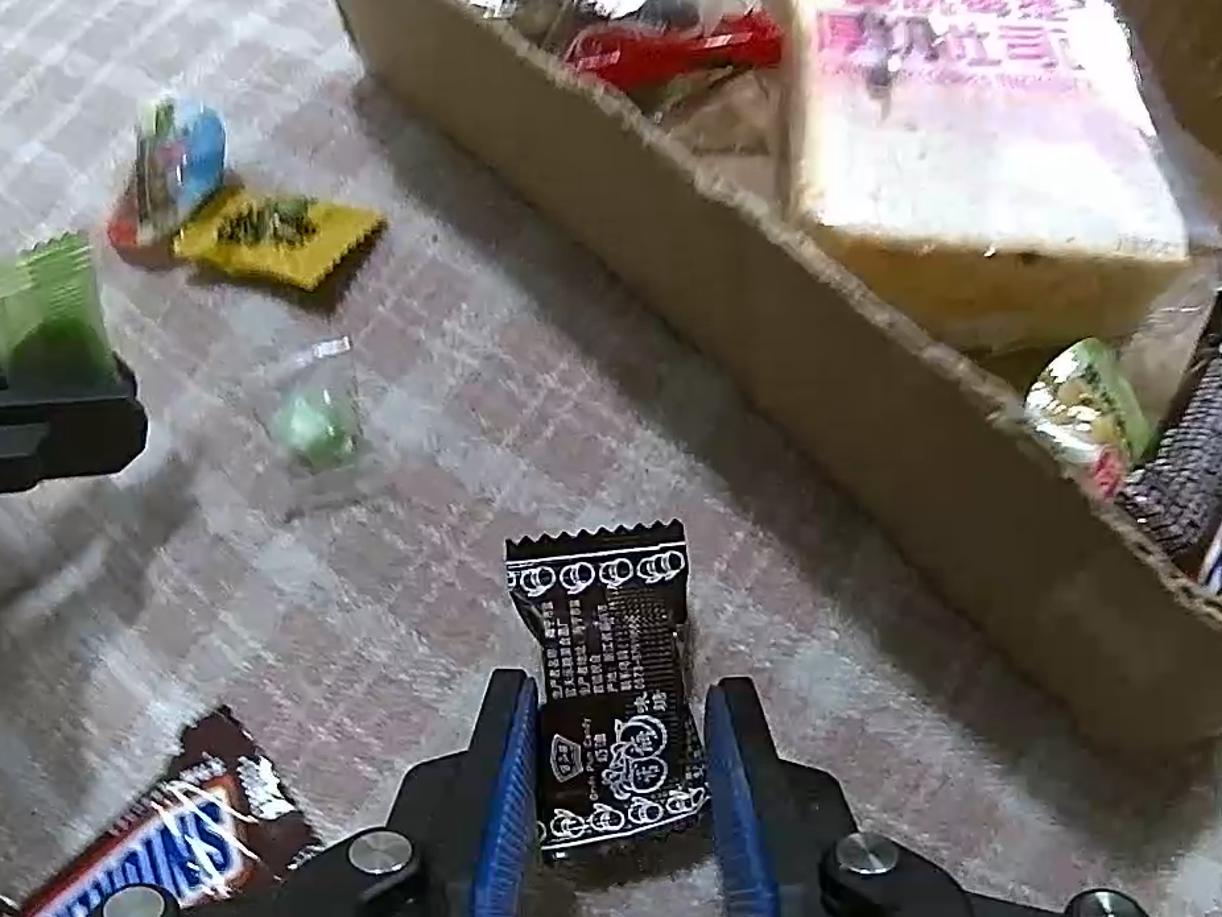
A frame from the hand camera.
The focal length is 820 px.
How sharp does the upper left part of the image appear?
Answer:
Somewhat blurred
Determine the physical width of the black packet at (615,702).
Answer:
Close to 22 mm.
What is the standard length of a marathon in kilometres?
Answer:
A standard marathon is 42.195 kilometres long.
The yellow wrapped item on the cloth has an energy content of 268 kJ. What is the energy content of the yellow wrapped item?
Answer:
The yellow wrapped item has an energy content of 268 kJ.
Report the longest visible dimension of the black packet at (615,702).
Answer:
About 48 mm, I think.
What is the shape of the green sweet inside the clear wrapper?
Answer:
Roughly round
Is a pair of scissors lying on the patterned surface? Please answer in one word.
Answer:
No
